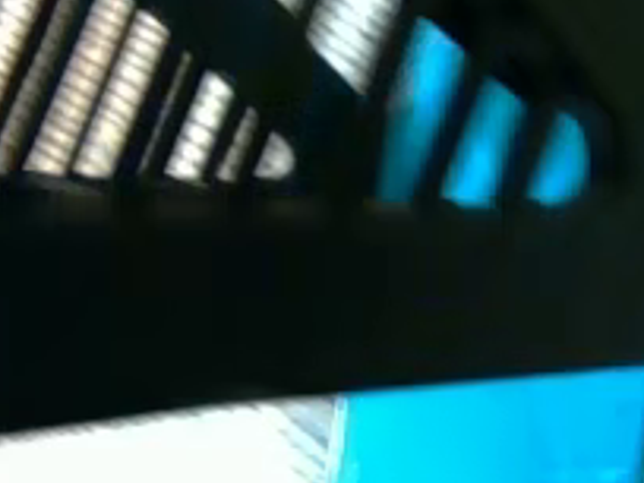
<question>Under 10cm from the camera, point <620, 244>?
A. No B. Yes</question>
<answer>B.</answer>
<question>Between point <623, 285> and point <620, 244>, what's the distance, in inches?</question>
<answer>0.1in.</answer>
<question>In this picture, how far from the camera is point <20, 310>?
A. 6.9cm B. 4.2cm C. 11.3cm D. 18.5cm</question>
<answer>B.</answer>
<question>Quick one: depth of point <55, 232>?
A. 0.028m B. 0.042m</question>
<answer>B.</answer>
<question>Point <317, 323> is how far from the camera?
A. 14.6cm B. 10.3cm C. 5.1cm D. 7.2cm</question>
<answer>C.</answer>
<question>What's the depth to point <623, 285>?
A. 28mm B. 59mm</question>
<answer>B.</answer>
